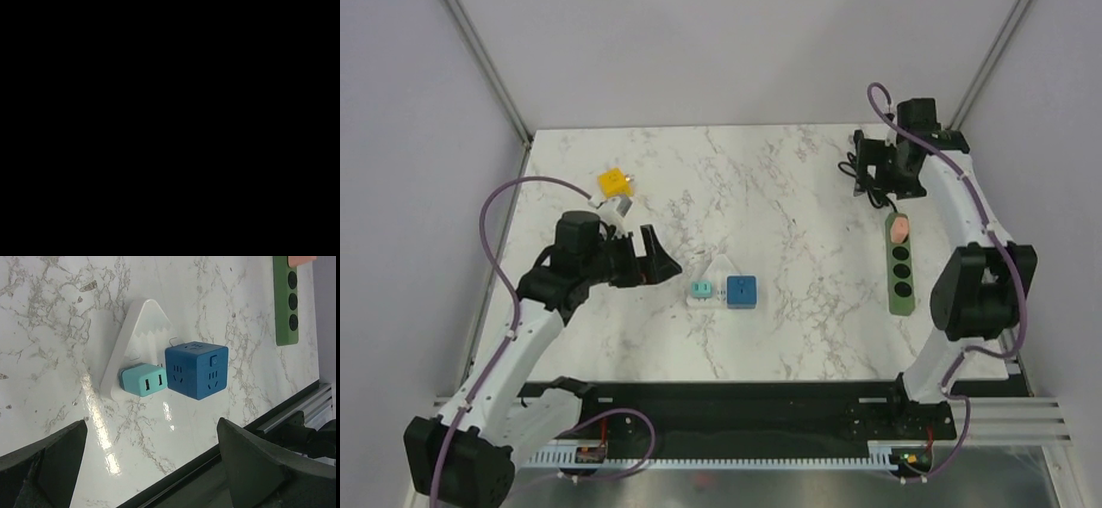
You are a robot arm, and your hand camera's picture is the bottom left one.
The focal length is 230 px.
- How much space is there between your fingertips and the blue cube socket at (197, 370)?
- 14.2 centimeters
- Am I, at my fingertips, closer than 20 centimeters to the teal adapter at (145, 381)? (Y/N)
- Y
